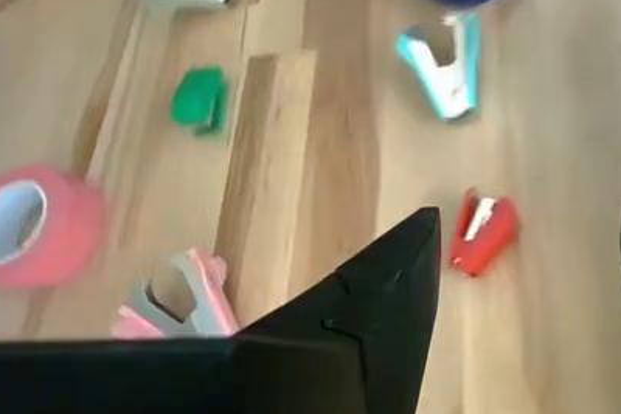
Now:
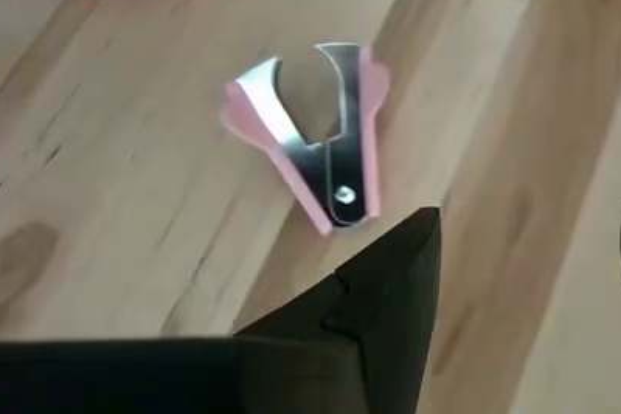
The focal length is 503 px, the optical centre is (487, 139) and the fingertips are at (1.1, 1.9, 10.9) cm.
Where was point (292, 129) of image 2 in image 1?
[168, 318]
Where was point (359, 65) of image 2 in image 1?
[193, 261]
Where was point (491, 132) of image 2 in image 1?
[301, 260]
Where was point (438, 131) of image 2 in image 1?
[267, 275]
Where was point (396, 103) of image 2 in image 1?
[236, 270]
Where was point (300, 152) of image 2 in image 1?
[176, 329]
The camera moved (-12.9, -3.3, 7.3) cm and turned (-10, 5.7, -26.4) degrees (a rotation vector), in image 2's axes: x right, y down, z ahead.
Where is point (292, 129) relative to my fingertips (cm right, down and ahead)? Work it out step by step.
Match in image 1: (168, 318)
Lens distortion: small
Corrected for the turn = (168, 318) rotated by (10, -5.7, 26.4) degrees = (72, 59)
Shift in x = 72 - 292 = -220 px
Pixels from centre = 72 - 487 = -415 px
Depth = (focal length * move right - pixels from centre * move ahead) / shift = (503 * (-12.9) - (-415) * 7.3) / (-220) = (-6488.7 - (-3029.5)) / (-220) = -3459.2 / (-220) = 15.7 cm
Right of the camera = (x - centre x) * depth / focal length = (292 - 487) * 15.7 / 503 = -6.1 cm
Down from the camera = (y - centre y) * depth / focal length = (129 - 139) * 15.7 / 503 = -0.3 cm
From the fingertips = (right, down, depth) - fingertips = (-6.1, -0.3, 15.7) - (1.1, 1.9, 10.9) = (-7.2, -2.2, 4.8) cm
Between the fingers? no
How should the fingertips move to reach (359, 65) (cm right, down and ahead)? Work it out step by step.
Match in image 1: (193, 261)
Lens distortion: small
Corrected for the turn = (193, 261) rotated by (10, -5.7, 26.4) degrees = (119, 16)
Shift in x = 119 - 359 = -240 px
Pixels from centre = 119 - 487 = -368 px
Depth = (focal length * move right - pixels from centre * move ahead) / shift = (503 * (-12.9) - (-368) * 7.3) / (-240) = (-6488.7 - (-2686.4)) / (-240) = -3802.3 / (-240) = 15.8 cm
Right of the camera = (x - centre x) * depth / focal length = (359 - 487) * 15.8 / 503 = -4.0 cm
Down from the camera = (y - centre y) * depth / focal length = (65 - 139) * 15.8 / 503 = -2.3 cm
From the fingertips = (right, down, depth) - fingertips = (-4.0, -2.3, 15.8) - (1.1, 1.9, 10.9) = (-5.1, -4.2, 4.9) cm
Between the fingers? no
